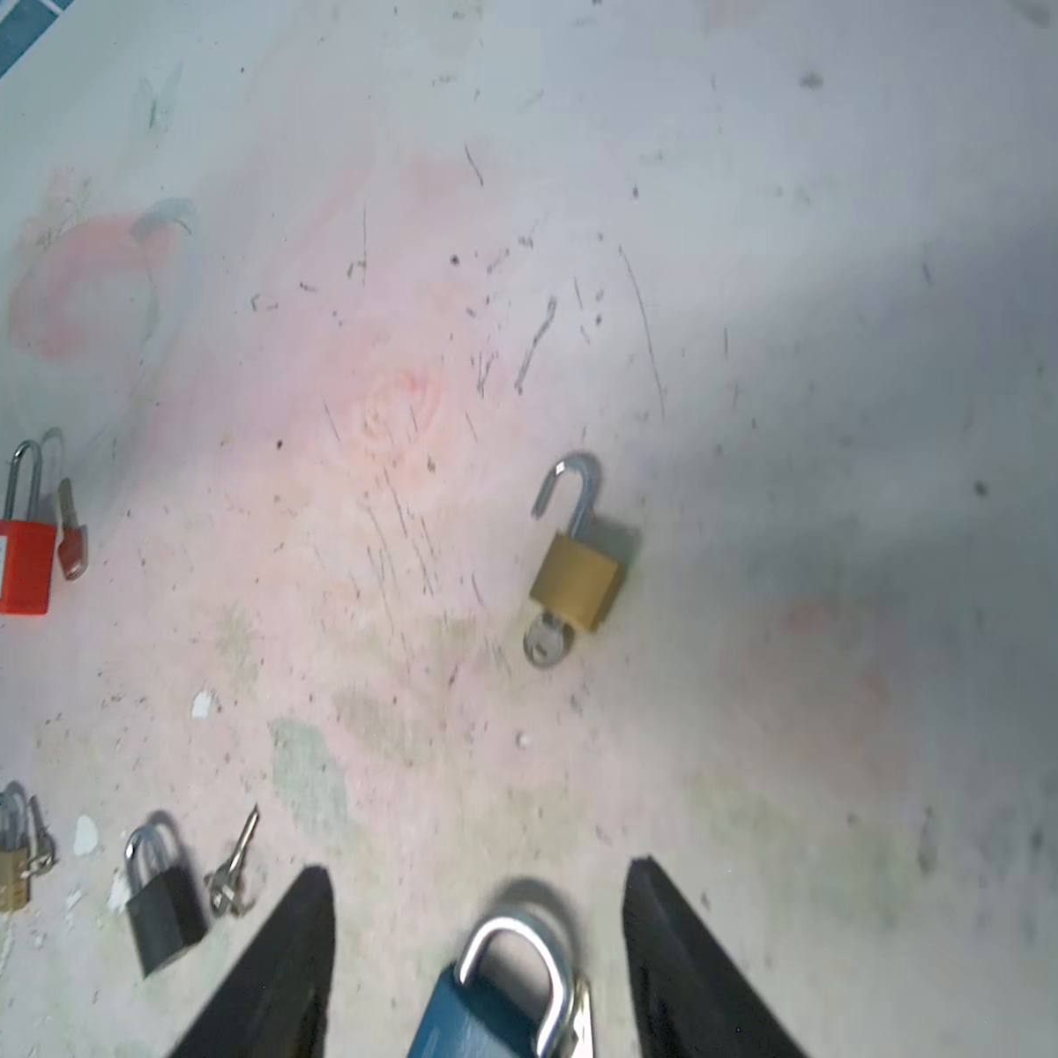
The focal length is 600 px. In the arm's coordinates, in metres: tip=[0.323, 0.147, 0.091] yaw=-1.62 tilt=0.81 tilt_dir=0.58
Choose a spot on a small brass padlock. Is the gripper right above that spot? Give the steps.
Small brass padlock: pixel (576, 578)
Going straight down, the gripper lands at: (616, 795)
Gap right in the image: about -0.005 m
Gap up in the image: about 0.054 m
Image right, in the arm's axes = (cos(yaw), sin(yaw)) = (cos(-1.62), sin(-1.62)) = (-0.049, -0.999)
Image up, in the arm's axes = (-sin(yaw), cos(yaw)) = (0.999, -0.049)
Move = gap right * image right + gap up * image up = -0.005 * (-0.049, -0.999) + 0.054 * (0.999, -0.049) = (0.054, 0.002) m
Target = tip + move = (0.323, 0.147) + (0.054, 0.002) = (0.377, 0.149) m
Length of the move = sqrt(0.054^2 + 0.002^2) = 0.054 m
Lined up (within 0.02 m)? 0.054 >= 0.02, so no
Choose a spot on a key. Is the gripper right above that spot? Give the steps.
Key: pixel (545, 642)
Going straight down, the gripper lands at: (616, 795)
Gap right in the image: about -0.018 m
Gap up in the image: about 0.038 m
Image right, in the arm's axes = (cos(yaw), sin(yaw)) = (cos(-1.62), sin(-1.62)) = (-0.049, -0.999)
Image up, in the arm's axes = (-sin(yaw), cos(yaw)) = (0.999, -0.049)
Move = gap right * image right + gap up * image up = -0.018 * (-0.049, -0.999) + 0.038 * (0.999, -0.049) = (0.039, 0.016) m
Target = tip + move = (0.323, 0.147) + (0.039, 0.016) = (0.362, 0.163) m
Length of the move = sqrt(0.039^2 + 0.016^2) = 0.042 m
Lined up (within 0.02 m)? 0.042 >= 0.02, so no
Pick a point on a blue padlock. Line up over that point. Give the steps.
Blue padlock: pixel (489, 1008)
Going straight down, the gripper lands at: (616, 795)
Gap right in the image: about -0.035 m
Gap up in the image: about -0.055 m
Image right, in the arm's axes = (cos(yaw), sin(yaw)) = (cos(-1.62), sin(-1.62)) = (-0.049, -0.999)
Image up, in the arm's axes = (-sin(yaw), cos(yaw)) = (0.999, -0.049)
Move = gap right * image right + gap up * image up = -0.035 * (-0.049, -0.999) + (-0.055) * (0.999, -0.049) = (-0.053, 0.038) m
Target = tip + move = (0.323, 0.147) + (-0.053, 0.038) = (0.270, 0.185) m
Length of the move = sqrt((-0.053)^2 + 0.038^2) = 0.065 m
Already lined up (within 0.02 m)? 0.065 >= 0.02, so no
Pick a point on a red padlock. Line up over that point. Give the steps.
Red padlock: pixel (13, 558)
Going straight down, the gripper lands at: (616, 795)
Gap right in the image: about -0.298 m
Gap up in the image: about 0.080 m
Image right, in the arm's axes = (cos(yaw), sin(yaw)) = (cos(-1.62), sin(-1.62)) = (-0.049, -0.999)
Image up, in the arm's axes = (-sin(yaw), cos(yaw)) = (0.999, -0.049)
Move = gap right * image right + gap up * image up = -0.298 * (-0.049, -0.999) + 0.080 * (0.999, -0.049) = (0.095, 0.294) m
Target = tip + move = (0.323, 0.147) + (0.095, 0.294) = (0.418, 0.441) m
Length of the move = sqrt(0.095^2 + 0.294^2) = 0.309 m
Already lined up (within 0.02 m)? 0.309 >= 0.02, so no
